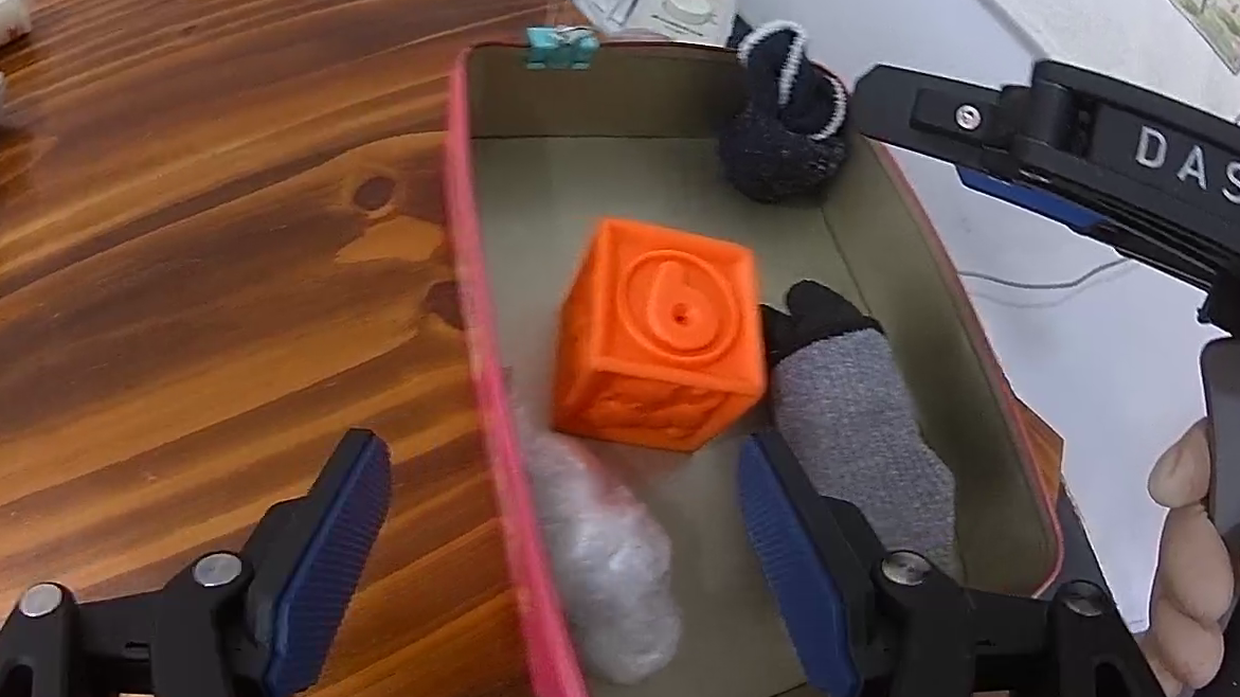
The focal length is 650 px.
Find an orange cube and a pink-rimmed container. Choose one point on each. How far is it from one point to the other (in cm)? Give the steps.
Orange cube: pixel (664, 335), depth ≈ 18.3 cm
Pink-rimmed container: pixel (469, 266), depth ≈ 19.2 cm
Difference across the image ≈ 6.0 cm
Depth difference = 19.2 - 18.3 = 0.9 cm
Straight-line distance = √(difference across the image² + depth difference²) = √(6.0² + 0.9²) = 6.1 cm
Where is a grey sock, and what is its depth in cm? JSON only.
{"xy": [859, 446], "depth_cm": 18.1}
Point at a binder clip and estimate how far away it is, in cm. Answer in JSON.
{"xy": [561, 48], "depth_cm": 24.0}
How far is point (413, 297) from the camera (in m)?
0.236
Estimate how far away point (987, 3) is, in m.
0.828
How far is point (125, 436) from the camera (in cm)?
18.1
